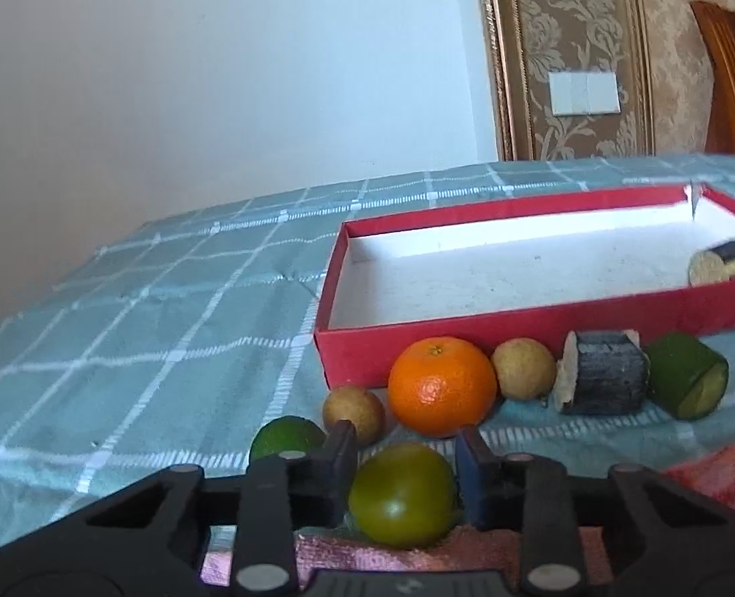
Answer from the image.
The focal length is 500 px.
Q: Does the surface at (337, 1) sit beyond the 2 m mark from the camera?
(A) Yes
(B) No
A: B
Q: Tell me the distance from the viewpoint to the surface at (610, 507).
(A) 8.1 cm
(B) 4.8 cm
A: A
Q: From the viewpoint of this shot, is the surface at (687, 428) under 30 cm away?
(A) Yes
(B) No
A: A
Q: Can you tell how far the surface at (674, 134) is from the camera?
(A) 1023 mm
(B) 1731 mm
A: A
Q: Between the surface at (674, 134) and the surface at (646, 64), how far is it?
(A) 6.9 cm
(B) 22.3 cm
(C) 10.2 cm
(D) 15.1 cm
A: B
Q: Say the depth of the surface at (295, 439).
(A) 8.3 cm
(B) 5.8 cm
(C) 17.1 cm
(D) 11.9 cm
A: C
